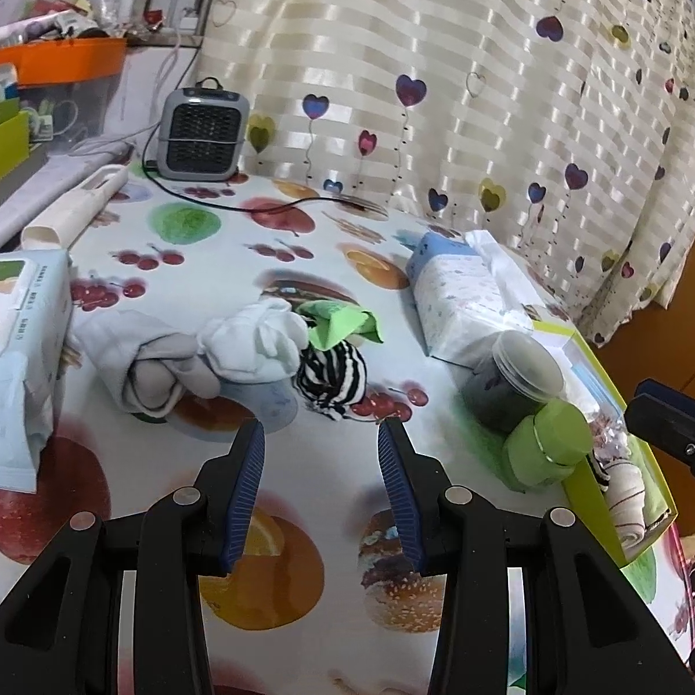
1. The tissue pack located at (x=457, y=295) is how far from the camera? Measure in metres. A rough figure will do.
Close to 0.29m.
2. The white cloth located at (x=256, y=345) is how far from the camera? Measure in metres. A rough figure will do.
Close to 0.21m.
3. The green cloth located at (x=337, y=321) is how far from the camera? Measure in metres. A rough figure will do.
Close to 0.22m.
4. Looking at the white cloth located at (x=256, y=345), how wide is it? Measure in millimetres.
Close to 63mm.
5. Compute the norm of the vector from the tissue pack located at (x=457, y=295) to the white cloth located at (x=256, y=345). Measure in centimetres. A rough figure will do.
18cm or so.
